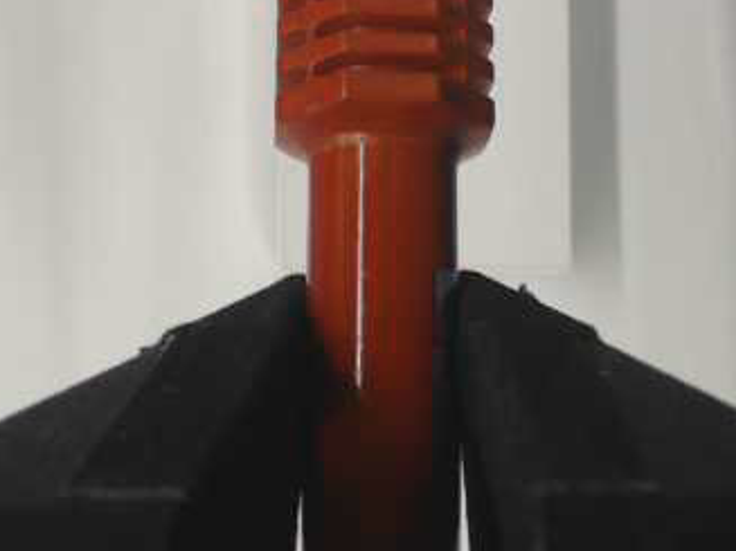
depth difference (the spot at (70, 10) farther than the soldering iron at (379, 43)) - 13.5 centimetres
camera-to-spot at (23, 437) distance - 9.5 centimetres
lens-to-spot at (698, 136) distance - 29.2 centimetres
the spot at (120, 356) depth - 28.2 centimetres
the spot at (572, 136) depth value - 29.0 centimetres
